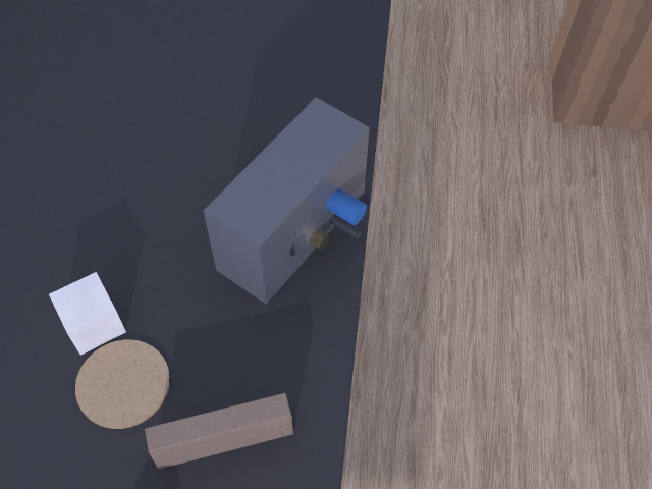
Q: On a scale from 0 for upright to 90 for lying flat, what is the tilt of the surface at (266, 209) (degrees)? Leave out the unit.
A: 90
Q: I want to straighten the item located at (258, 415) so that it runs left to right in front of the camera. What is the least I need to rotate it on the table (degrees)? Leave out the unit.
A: 15
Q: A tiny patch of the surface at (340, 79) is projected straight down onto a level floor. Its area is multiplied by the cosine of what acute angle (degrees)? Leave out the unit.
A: 0
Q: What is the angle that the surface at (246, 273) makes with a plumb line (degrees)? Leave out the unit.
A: 0
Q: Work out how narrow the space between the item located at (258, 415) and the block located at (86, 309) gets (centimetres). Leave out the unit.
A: 12.1
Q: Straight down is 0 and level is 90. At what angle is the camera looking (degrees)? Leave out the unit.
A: 32
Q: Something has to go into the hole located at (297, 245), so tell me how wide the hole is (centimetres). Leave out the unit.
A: 2.6
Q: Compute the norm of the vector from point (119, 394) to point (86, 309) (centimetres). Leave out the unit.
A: 8.7
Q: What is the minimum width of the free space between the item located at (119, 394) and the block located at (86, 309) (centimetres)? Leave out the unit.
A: 0.4
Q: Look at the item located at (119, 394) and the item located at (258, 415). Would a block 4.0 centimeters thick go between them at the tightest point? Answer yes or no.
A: no
